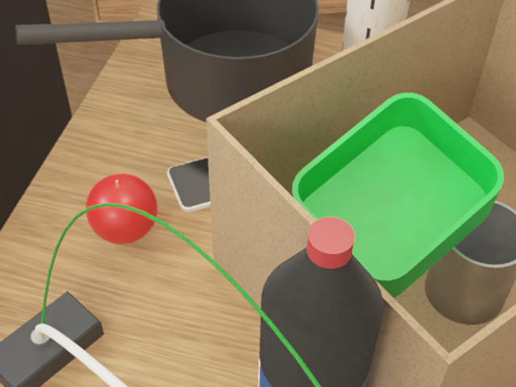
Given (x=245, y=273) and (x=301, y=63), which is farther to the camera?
(x=301, y=63)

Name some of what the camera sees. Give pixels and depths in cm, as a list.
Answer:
- mug [474,281]: 77.1 cm
- bin [402,188]: 79.1 cm

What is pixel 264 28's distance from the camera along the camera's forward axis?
44.23 inches

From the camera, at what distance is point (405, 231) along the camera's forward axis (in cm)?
77.2

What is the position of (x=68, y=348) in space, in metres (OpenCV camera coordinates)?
(-0.145, 0.119, 0.611)

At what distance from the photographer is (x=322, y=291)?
0.527 meters

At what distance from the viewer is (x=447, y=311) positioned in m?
0.824

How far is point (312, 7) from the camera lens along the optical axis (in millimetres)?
1015

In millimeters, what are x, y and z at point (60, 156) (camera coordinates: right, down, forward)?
(-241, -46, 977)

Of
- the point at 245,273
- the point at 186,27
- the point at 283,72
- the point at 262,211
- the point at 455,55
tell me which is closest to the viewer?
the point at 262,211

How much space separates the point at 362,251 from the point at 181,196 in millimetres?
253

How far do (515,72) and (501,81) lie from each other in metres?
0.026

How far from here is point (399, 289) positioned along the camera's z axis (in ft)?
2.403

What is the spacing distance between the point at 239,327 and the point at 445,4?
394 mm

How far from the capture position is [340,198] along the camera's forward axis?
79.2 centimetres

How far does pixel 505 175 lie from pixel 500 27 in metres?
0.177

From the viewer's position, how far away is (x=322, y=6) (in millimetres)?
2563

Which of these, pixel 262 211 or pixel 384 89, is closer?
pixel 262 211
